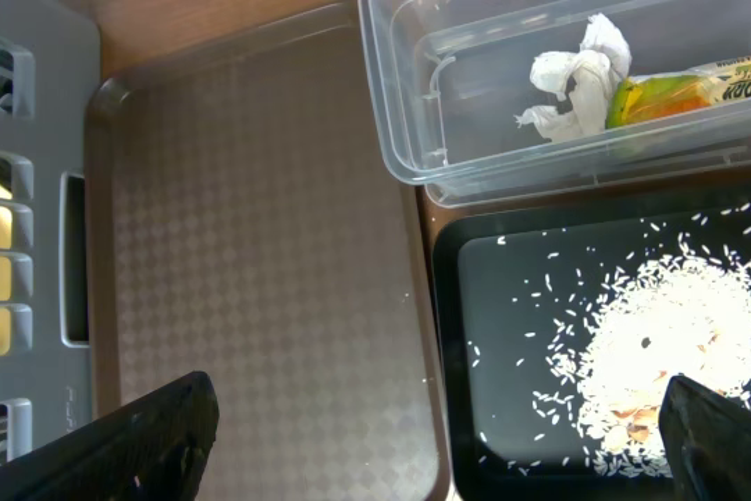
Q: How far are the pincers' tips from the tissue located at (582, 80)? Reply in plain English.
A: Straight-line range from the fingertips to the tissue located at (582, 80): 10.1 in.
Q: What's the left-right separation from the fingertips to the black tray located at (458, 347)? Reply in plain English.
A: Seen from the wrist camera, the black tray located at (458, 347) is offset from the fingertips by 0.7 in right.
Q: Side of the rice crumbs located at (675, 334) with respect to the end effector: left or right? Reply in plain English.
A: In the photo, the rice crumbs located at (675, 334) is found to the right of the gripper.
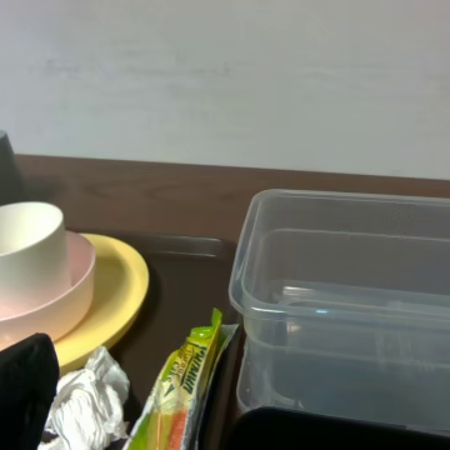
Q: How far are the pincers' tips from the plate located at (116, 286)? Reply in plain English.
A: Straight-line range from the fingertips to the plate located at (116, 286): 11.7 in.
